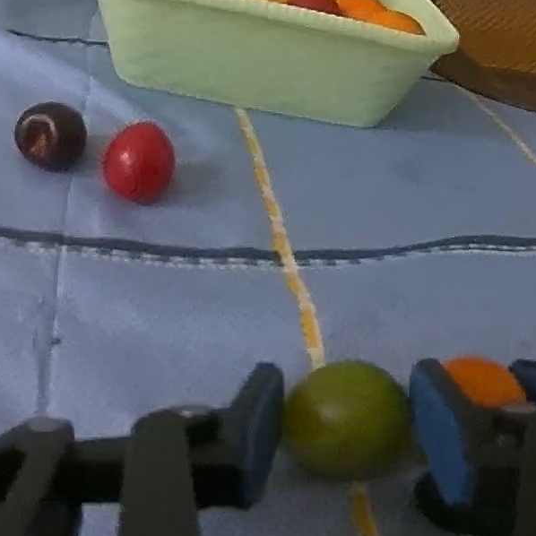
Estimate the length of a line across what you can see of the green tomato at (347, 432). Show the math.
Real size ≈ 2.9 cm
Opposite edges: (347, 359), (347, 482)
Size in the image = 482 - 359 = 123 px
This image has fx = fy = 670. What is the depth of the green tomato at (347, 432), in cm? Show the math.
Depth = focal length · real size / size in the image = 670 · 2.9 / 123 = 15.8 cm
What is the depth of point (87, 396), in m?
0.15
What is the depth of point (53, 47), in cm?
29.4
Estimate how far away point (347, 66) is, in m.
0.28
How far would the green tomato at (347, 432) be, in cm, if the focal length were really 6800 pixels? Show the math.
Depth = focal length · real size / size in the image = 6800 · 2.9 / 123 = 160.3 cm
